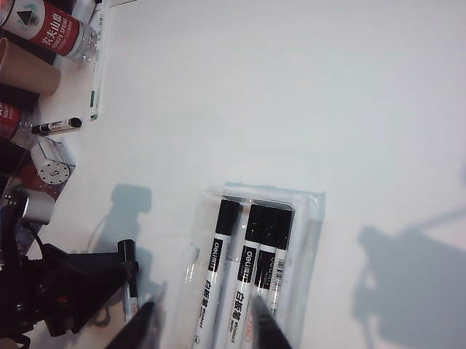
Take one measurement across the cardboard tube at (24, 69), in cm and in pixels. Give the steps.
Real size ≈ 6.2 cm
Opposite edges: (15, 86), (33, 55)
Apparent size = √((33 - 15)² + (86 - 55)²) = 36 px
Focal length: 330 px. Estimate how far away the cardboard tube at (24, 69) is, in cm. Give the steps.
Distance = focal length × real size / apparent size = 330 × 6.2 / 36 = 56.8 cm
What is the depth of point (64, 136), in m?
0.544
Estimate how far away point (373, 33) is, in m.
0.269
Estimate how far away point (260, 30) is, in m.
0.342
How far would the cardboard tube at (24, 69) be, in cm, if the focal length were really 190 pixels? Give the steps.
Distance = focal length × real size / apparent size = 190 × 6.2 / 36 = 32.7 cm
